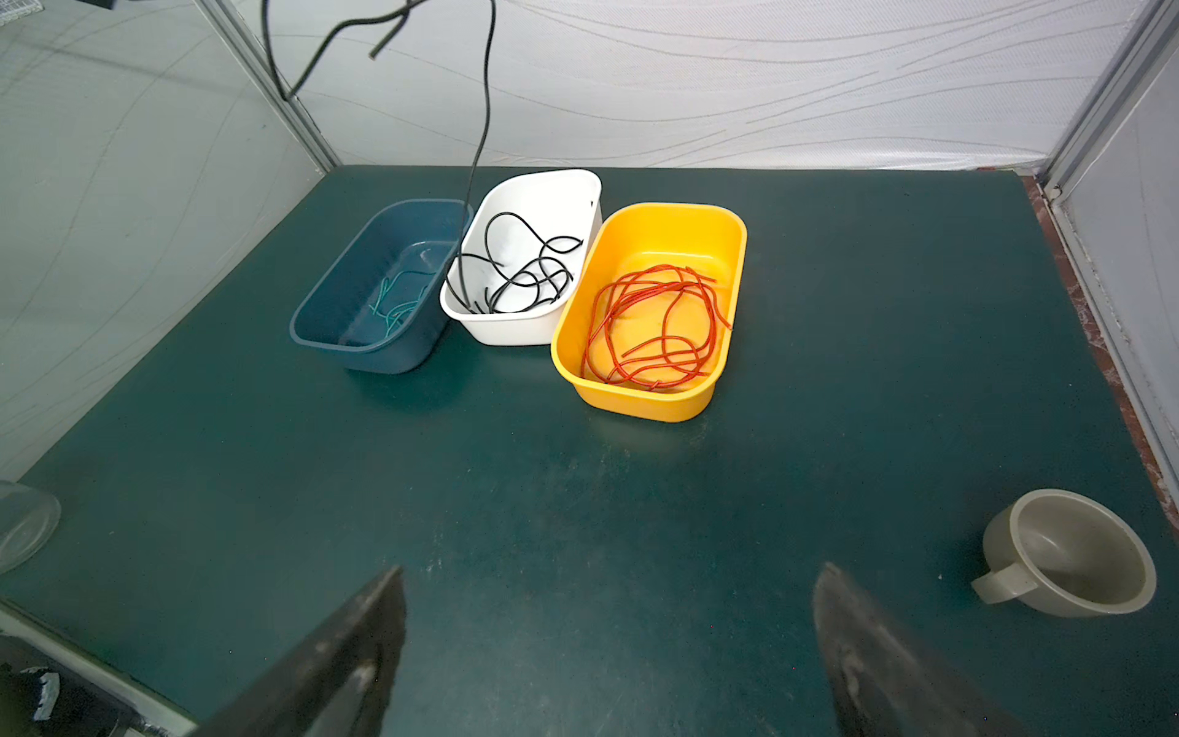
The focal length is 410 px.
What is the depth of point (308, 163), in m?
0.823
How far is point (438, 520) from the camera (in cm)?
38.4
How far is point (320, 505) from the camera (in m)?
0.414
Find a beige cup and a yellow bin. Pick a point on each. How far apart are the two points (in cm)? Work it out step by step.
Beige cup: pixel (1070, 561), depth: about 27.4 cm
Yellow bin: pixel (653, 234), depth: about 50.9 cm
Difference across the image: about 37.0 cm
Depth difference = 50.9 - 27.4 = 23.5 cm
Distance = sqrt(difference across the image^2 + depth difference^2) = sqrt(37.0^2 + 23.5^2) = 43.8 cm
